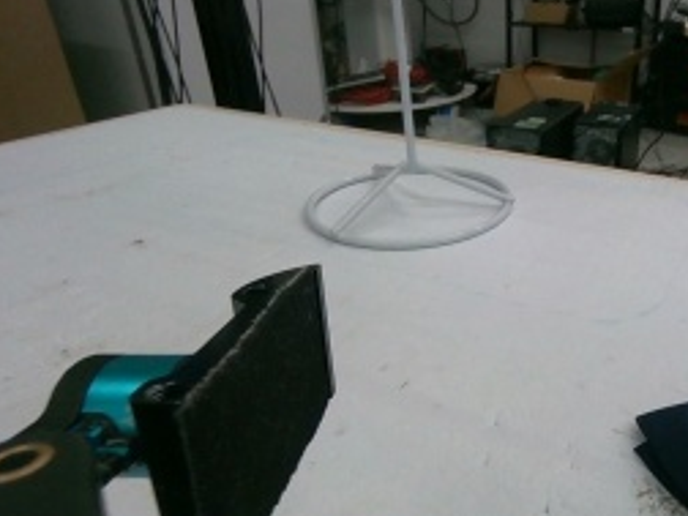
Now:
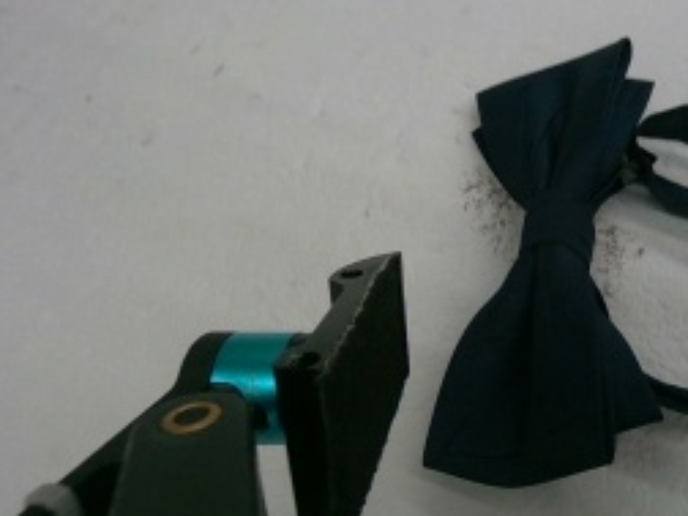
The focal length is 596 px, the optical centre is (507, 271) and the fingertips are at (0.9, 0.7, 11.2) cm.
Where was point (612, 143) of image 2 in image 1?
out of view
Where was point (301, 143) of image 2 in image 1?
[480, 445]
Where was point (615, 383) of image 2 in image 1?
out of view
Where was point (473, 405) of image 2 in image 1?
out of view
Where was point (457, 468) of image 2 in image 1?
out of view
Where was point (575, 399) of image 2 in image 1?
out of view
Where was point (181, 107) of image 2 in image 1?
[371, 409]
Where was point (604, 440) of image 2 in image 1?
out of view
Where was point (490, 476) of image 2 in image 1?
out of view
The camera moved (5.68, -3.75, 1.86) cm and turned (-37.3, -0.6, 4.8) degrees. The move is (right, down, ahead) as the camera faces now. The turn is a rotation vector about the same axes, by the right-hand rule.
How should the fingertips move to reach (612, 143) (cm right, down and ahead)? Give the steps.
Match in image 1: out of view, so can't triangulate
Estimated depth ≈ 16.6 cm
Right of the camera = (x − centre x) × depth ÷ focal length = (612 − 507) × 16.6 ÷ 596 = 2.9 cm
Down from the camera = (y − centre y) × depth ÷ focal length = (143 − 271) × 16.6 ÷ 596 = -3.6 cm
From the fingertips = (right, down, depth) − fingertips = (2.9, -3.6, 16.6) − (0.9, 0.7, 11.2) = (2.0, -4.3, 5.4) cm
Between the fingers? no
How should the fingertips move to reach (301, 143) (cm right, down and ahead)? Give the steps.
Match in image 1: (480, 445)
Lens distortion: small
Without the rotation = (480, 445) rotated by (37.3, 0.6, -4.8) degrees = (484, 44)
Shift in x = 484 − 301 = 183 px
Pixels from centre = 484 − 507 = -23 px
Depth = (focal length × move right − pixels from centre × move ahead) ÷ shift = (596 × 5.68 − (-23) × 1.86) ÷ 183 = (3385.28 − (-42.78)) ÷ 183 = 3428.06 ÷ 183 = 18.7 cm
Right of the camera = (x − centre x) × depth ÷ focal length = (301 − 507) × 18.7 ÷ 596 = -6.5 cm
Down from the camera = (y − centre y) × depth ÷ focal length = (143 − 271) × 18.7 ÷ 596 = -4.0 cm
From the fingertips = (right, down, depth) − fingertips = (-6.5, -4.0, 18.7) − (0.9, 0.7, 11.2) = (-7.4, -4.7, 7.5) cm
Between the fingers? no
